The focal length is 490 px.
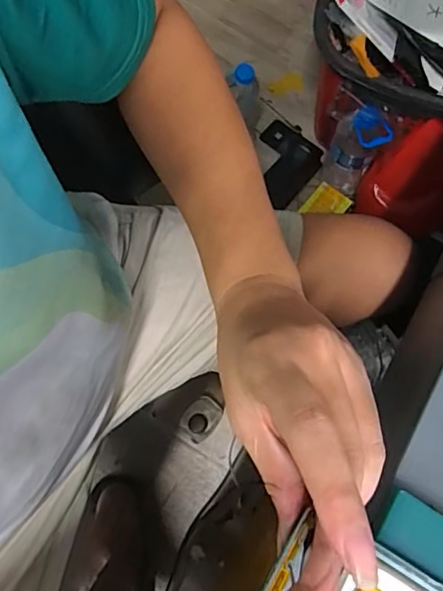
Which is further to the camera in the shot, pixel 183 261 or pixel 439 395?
pixel 183 261

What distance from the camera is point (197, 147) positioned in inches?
13.07

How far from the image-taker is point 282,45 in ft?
3.661

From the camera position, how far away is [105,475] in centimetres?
97.6

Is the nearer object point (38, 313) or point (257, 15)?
point (38, 313)

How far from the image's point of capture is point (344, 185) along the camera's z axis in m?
1.075

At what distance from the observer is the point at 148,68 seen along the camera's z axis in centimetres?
34.0

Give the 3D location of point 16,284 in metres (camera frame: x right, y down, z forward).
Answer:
(-0.109, -0.008, 0.284)

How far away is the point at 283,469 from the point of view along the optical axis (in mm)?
260

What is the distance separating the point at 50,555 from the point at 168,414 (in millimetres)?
468

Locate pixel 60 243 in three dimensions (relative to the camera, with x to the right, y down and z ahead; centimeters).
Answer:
(-10.3, -3.6, 33.5)

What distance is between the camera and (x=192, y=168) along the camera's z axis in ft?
1.082

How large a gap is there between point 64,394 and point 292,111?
2.988 feet

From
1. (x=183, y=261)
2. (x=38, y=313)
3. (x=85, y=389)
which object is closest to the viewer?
(x=38, y=313)

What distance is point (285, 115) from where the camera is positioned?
1.089 m

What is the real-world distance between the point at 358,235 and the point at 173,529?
673mm

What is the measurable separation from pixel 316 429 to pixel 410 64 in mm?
713

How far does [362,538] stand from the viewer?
0.589 ft

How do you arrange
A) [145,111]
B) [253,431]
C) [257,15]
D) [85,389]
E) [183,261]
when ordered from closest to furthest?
1. [253,431]
2. [145,111]
3. [85,389]
4. [183,261]
5. [257,15]

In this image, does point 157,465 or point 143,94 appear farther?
point 157,465

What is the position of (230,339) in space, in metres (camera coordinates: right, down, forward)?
(0.007, 0.023, 0.280)

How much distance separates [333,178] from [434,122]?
31.6cm
